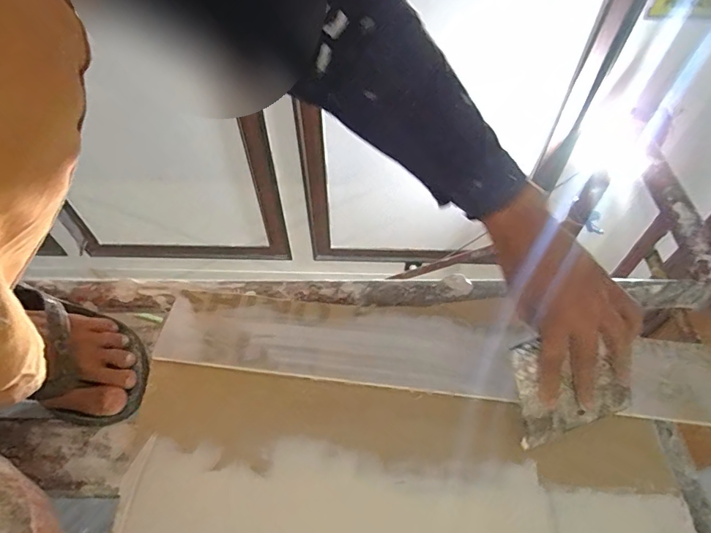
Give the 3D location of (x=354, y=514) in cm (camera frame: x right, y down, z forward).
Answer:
(-0.1, 21.7, 38.2)

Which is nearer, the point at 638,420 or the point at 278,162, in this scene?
the point at 638,420

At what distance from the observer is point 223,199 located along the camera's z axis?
180.0 cm

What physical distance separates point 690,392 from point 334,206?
1507mm

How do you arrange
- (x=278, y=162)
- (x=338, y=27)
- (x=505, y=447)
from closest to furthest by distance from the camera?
(x=338, y=27) → (x=505, y=447) → (x=278, y=162)

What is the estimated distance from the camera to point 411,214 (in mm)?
1725

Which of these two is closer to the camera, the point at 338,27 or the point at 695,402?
the point at 338,27

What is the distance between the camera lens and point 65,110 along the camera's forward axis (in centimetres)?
17.5

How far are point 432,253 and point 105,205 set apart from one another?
1.41m

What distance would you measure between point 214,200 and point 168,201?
0.713ft

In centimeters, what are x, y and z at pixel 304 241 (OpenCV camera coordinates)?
(-22.6, -11.2, 194.8)

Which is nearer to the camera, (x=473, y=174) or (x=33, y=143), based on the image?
(x=33, y=143)

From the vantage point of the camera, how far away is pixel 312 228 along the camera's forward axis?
1.90 m

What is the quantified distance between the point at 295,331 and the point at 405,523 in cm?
21.1

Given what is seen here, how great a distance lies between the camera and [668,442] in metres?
0.43

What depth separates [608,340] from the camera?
37.4 cm

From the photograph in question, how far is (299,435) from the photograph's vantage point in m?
0.42

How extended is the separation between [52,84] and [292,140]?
4.604 ft

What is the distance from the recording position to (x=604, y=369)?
0.38m

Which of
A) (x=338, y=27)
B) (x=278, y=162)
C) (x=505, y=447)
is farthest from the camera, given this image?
(x=278, y=162)

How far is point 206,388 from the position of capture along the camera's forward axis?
1.457 ft

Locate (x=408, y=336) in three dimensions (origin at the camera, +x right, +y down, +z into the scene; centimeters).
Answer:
(5.7, 7.6, 47.4)

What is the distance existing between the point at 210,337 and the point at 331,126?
1145 mm
